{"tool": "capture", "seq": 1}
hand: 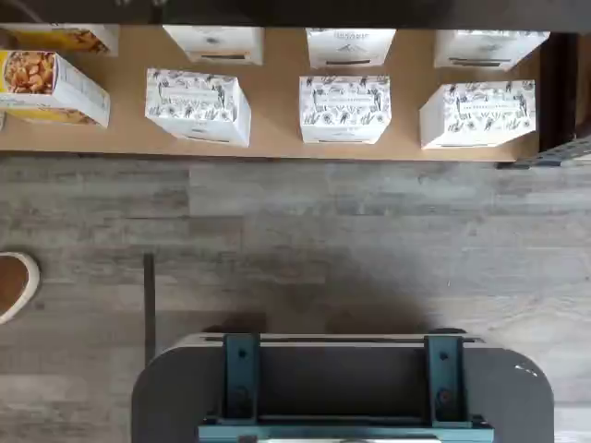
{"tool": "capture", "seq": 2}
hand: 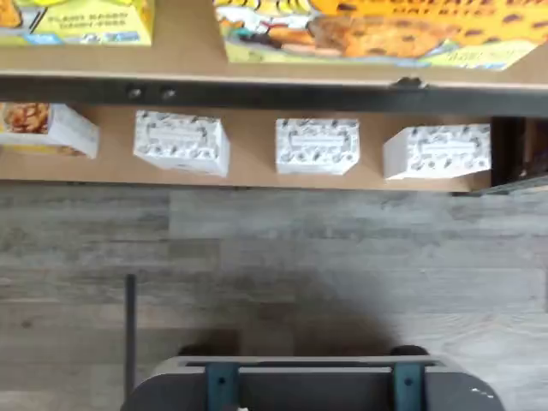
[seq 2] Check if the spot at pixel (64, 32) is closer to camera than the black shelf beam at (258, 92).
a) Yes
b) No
a) Yes
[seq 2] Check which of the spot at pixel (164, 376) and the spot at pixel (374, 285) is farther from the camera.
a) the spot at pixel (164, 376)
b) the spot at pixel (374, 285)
b) the spot at pixel (374, 285)
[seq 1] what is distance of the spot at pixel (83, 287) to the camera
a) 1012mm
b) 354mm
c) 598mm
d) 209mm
a) 1012mm
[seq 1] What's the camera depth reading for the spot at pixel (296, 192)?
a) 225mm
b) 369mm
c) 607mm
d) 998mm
d) 998mm
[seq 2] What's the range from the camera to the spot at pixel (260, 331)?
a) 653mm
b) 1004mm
b) 1004mm
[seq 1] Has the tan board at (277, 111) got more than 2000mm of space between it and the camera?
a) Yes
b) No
b) No
